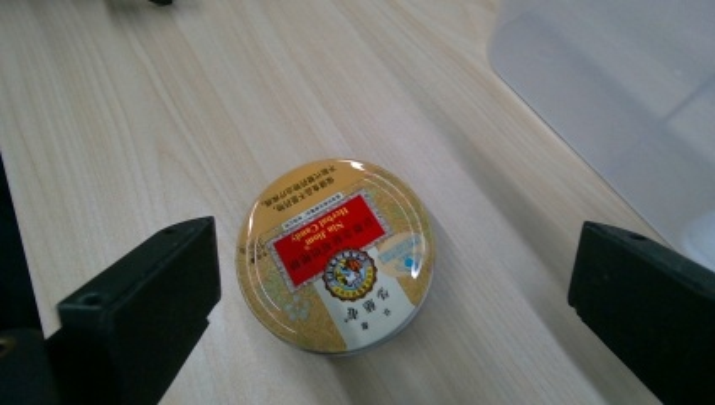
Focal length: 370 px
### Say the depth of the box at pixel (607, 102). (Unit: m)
Its depth is about 0.172 meters.

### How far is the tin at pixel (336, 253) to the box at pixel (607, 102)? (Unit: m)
Just about 0.149 meters.

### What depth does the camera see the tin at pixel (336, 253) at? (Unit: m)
Around 0.128 meters.

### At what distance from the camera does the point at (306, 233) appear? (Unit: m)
That's 0.132 meters.

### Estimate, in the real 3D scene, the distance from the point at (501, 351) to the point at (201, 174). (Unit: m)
Just about 0.147 meters.

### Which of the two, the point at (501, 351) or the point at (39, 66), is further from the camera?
The point at (39, 66) is further.

